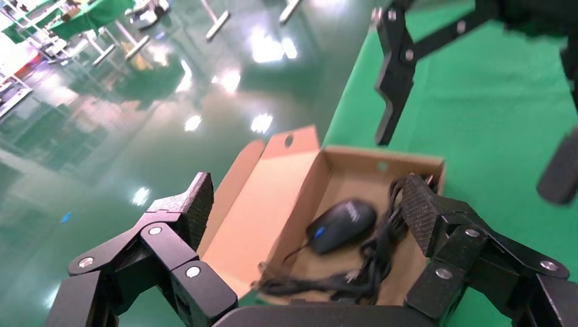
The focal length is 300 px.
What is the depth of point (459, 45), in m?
0.57
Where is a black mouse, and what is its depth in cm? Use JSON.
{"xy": [341, 225], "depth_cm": 41.0}
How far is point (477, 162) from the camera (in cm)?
41.9
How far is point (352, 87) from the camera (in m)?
0.63
